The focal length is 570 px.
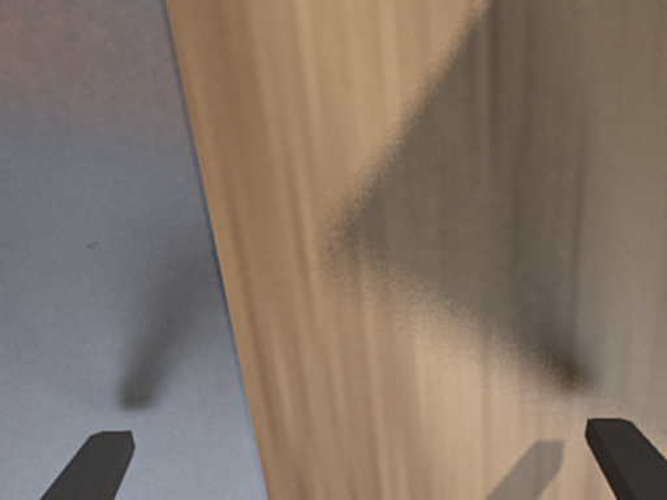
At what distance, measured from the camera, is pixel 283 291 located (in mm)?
89

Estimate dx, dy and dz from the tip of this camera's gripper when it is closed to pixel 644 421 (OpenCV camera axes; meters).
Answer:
(0.050, 0.000, 0.005)

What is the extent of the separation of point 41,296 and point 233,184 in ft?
0.120

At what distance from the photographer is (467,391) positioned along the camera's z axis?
0.315 feet

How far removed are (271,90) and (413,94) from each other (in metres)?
0.019

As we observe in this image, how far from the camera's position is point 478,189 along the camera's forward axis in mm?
83

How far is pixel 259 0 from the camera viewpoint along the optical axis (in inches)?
2.87

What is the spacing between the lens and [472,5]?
0.073 meters

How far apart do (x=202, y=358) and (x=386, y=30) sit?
5.8cm

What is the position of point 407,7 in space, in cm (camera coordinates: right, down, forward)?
(0.9, -3.1, 7.3)

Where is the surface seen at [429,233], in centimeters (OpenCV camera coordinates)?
(1.4, -0.2, 8.5)

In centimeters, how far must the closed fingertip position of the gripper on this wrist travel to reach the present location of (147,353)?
3.7

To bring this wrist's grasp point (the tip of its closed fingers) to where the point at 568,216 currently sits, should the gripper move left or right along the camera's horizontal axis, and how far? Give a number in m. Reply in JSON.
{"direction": "right", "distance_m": 0.031}

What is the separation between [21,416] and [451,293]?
0.076 meters

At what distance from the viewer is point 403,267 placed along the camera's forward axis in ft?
0.286

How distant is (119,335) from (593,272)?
0.076 m

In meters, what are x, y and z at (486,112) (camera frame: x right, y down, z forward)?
(0.021, -0.019, 0.078)

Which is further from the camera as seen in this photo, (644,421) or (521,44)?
(644,421)

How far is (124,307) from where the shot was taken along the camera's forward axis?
0.297 feet

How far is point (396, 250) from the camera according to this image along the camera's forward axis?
0.086 metres

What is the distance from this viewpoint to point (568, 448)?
0.101 meters
